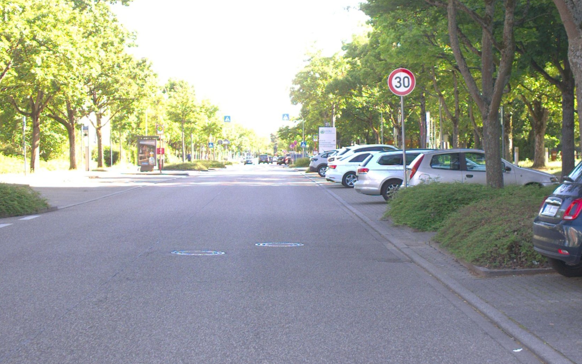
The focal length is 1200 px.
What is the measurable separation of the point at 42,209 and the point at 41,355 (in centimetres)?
2039

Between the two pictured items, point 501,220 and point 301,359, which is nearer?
point 301,359

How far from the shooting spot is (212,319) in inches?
428

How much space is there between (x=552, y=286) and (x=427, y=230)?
27.4 ft

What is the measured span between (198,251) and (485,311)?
288 inches

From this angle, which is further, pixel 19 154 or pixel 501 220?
pixel 19 154

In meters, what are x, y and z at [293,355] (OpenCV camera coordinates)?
(0.02, 1.28, 8.98)

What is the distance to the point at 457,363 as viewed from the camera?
8748 millimetres

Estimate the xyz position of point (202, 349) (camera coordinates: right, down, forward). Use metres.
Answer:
(-0.68, 1.28, 9.29)

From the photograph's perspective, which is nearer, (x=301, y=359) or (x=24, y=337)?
(x=301, y=359)

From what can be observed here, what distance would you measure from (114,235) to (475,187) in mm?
6995

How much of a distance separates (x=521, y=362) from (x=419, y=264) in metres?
7.83

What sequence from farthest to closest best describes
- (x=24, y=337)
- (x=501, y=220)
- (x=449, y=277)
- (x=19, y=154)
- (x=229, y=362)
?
(x=19, y=154), (x=501, y=220), (x=449, y=277), (x=24, y=337), (x=229, y=362)

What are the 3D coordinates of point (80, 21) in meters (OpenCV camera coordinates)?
(-8.99, -6.80, 51.48)

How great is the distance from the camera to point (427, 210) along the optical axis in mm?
22235

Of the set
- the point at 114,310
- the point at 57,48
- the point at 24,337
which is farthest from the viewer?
the point at 57,48

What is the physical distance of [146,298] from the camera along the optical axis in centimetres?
1241

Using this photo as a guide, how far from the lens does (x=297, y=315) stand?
36.8ft

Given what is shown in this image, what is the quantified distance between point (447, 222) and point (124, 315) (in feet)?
37.8

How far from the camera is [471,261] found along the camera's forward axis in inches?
614

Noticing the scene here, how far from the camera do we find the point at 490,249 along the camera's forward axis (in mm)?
15045

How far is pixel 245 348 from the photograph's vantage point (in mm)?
9313

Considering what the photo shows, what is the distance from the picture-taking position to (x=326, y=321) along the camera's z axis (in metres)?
10.8
